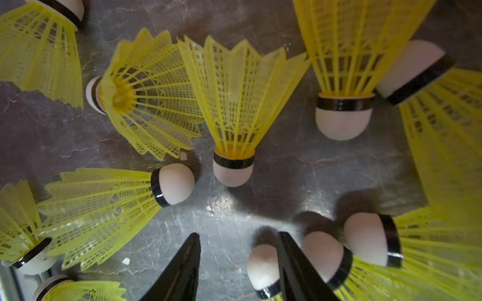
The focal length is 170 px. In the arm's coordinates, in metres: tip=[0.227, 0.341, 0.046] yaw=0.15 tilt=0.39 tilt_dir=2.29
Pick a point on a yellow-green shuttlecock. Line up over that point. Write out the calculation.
Yellow-green shuttlecock: pixel (39, 52)
Spot straight below the gripper: (249, 211)
Offset right in the image ~ -0.126 m
Offset up in the image ~ 0.103 m
Image right, in the arm's axes = (cos(yaw), sin(yaw)) = (cos(0.15), sin(0.15)) = (0.989, 0.149)
Image up, in the arm's axes = (-sin(yaw), cos(yaw)) = (-0.149, 0.989)
Move = offset right * image right + offset up * image up = -0.126 * (0.989, 0.149) + 0.103 * (-0.149, 0.989) = (-0.140, 0.083) m
Goal = tip + move = (0.227, 0.341) + (-0.140, 0.083) = (0.087, 0.424) m
Length of the move = sqrt((-0.140)**2 + 0.083**2) = 0.163 m
Lined up already (within 0.02 m)? 0.163 >= 0.02, so no
